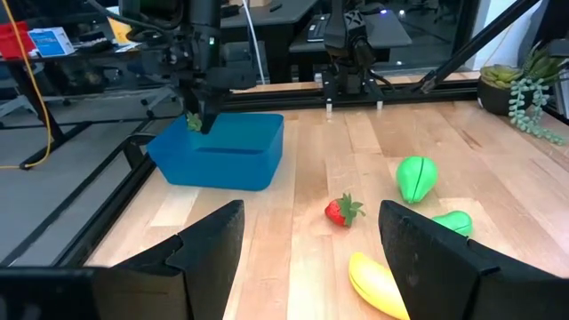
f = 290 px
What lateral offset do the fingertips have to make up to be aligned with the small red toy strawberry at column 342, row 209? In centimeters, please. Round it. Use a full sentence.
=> In the left-right direction, the small red toy strawberry at column 342, row 209 is displaced from the claw by 5 cm to the right.
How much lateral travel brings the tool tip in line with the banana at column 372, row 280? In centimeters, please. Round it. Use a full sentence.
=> The lateral shift required before the jaws line up with the banana at column 372, row 280 is 7 cm to the right.
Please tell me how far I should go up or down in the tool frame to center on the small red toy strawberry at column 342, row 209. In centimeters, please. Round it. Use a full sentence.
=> For the arm to point straight at the small red toy strawberry at column 342, row 209, its up/down shift in the gripper's frame is 11 cm down.
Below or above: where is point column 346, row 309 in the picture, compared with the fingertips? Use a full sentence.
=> Point column 346, row 309 appears below the fingertips in the picture.
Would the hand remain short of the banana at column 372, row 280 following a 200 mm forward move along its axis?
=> no
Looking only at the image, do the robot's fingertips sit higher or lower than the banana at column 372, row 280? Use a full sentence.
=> In the image, the robot's fingertips appear higher than the banana at column 372, row 280.
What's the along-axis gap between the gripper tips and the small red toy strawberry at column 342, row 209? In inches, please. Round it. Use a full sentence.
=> Along the tool axis, the small red toy strawberry at column 342, row 209 sits beyond the tool tip by 8 in.
